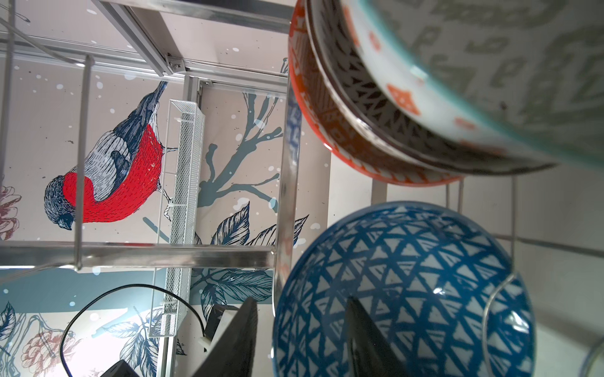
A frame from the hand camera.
approach-axis distance from the jaw tips to the blue bowl seen at column 405, row 255: 4 cm
wrist image vertical delta from the gripper's centerline to the orange-white patterned bowl seen at column 353, row 150: 6 cm up
L/R offset from the fingertips to the blue bowl seen at column 405, row 255: 7 cm right
end effector to the orange-white patterned bowl seen at column 353, row 150 axial: 3 cm
the orange-white patterned bowl seen at column 353, row 150 horizontal side vs hand: right
